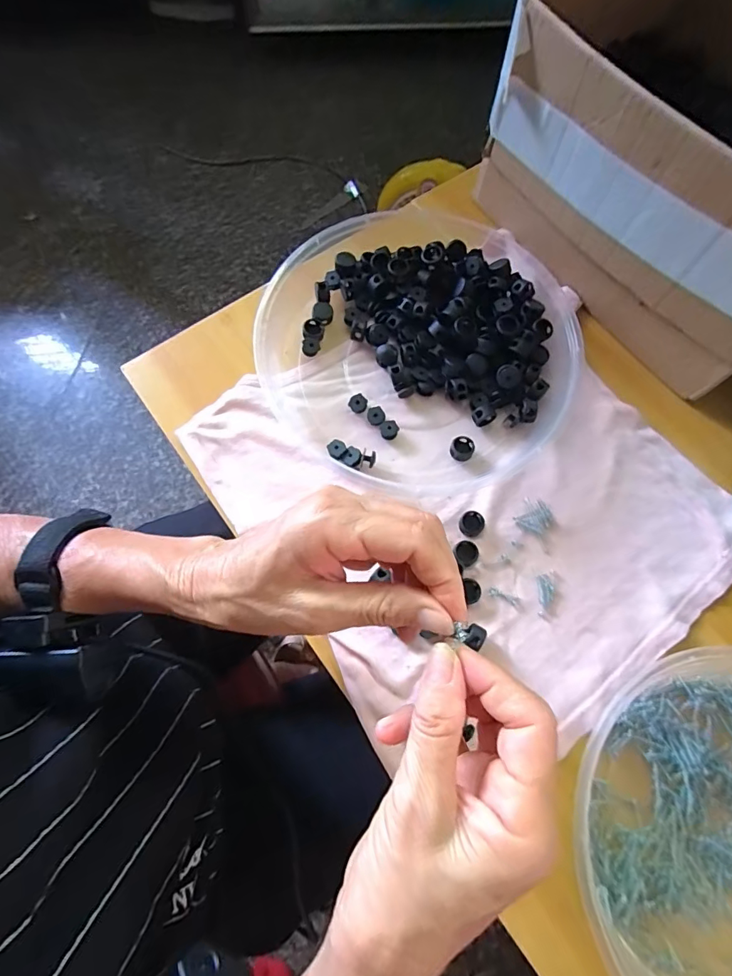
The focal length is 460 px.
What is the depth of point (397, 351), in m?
0.342
